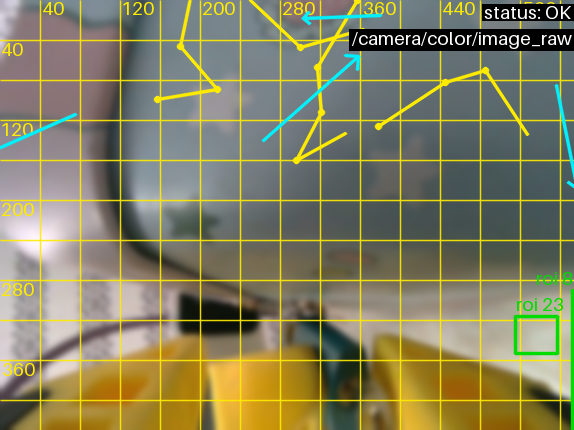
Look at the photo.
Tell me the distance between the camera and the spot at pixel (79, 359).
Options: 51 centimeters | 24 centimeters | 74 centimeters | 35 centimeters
74 centimeters
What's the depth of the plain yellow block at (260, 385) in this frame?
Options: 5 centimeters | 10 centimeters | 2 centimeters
10 centimeters
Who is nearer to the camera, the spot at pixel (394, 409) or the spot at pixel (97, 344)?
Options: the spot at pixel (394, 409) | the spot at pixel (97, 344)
the spot at pixel (394, 409)
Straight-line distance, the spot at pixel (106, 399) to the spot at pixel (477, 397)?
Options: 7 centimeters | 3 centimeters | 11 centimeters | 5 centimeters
7 centimeters
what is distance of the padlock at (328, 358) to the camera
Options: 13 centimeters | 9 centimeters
9 centimeters
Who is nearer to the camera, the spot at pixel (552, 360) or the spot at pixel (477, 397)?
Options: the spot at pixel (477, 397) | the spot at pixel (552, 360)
the spot at pixel (477, 397)
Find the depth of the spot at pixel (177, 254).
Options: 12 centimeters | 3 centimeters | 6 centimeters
6 centimeters
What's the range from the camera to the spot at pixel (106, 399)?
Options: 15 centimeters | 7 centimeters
7 centimeters
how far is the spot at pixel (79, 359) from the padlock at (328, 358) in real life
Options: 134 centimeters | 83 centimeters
83 centimeters
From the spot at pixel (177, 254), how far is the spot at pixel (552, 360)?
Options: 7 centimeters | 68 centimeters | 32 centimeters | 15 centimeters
15 centimeters
